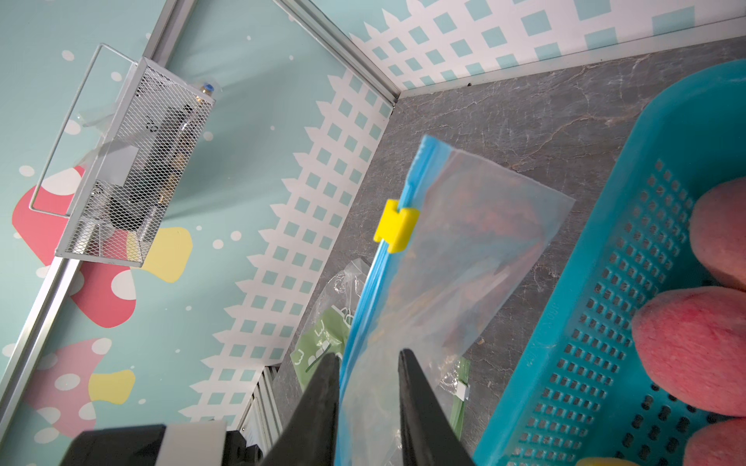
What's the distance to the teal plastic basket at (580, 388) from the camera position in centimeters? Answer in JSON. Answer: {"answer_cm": 18.9}
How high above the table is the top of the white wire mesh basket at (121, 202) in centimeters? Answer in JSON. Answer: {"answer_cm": 39.5}
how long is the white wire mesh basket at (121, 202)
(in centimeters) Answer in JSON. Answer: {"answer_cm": 24.8}
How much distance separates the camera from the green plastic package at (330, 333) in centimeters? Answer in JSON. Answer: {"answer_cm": 51.0}
